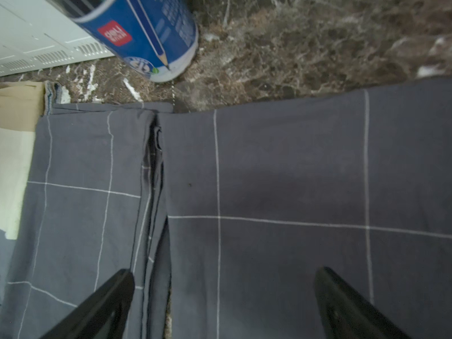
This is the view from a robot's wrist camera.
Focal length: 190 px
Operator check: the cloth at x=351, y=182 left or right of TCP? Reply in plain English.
To bring the tool in line with the cloth at x=351, y=182, nudge it right.
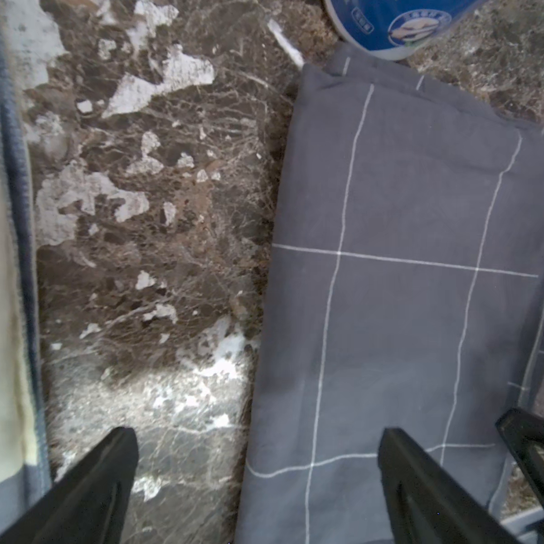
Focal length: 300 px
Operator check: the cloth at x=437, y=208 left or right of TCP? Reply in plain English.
To bring the tool in line with the cloth at x=437, y=208, nudge it right.
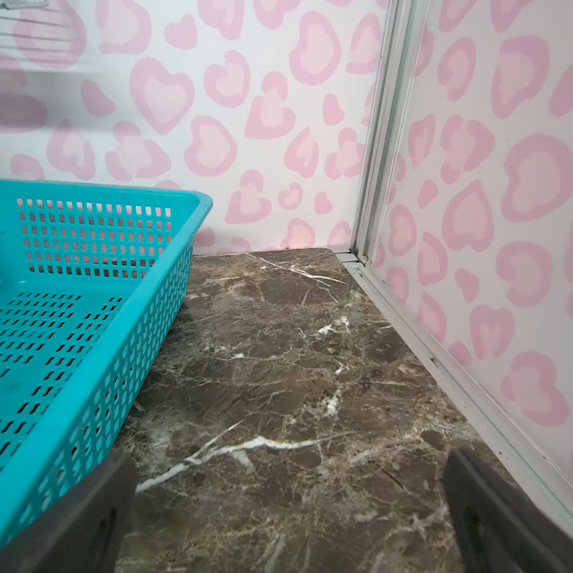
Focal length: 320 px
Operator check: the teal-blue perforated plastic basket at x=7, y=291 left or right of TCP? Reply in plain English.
To bring the tool in line with the teal-blue perforated plastic basket at x=7, y=291, nudge it left.
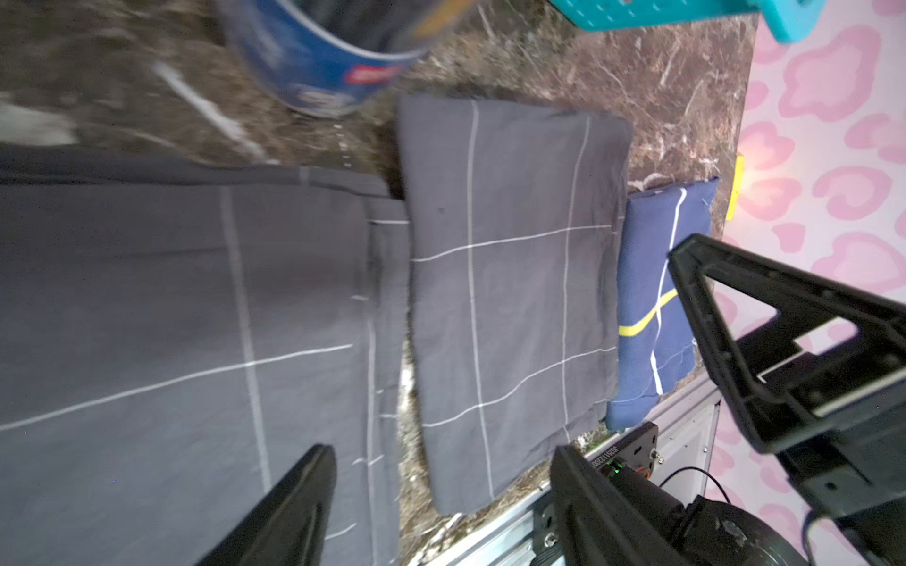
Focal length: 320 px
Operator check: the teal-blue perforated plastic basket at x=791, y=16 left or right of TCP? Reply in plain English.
To bring the tool in line with the teal-blue perforated plastic basket at x=791, y=16, nudge it right.
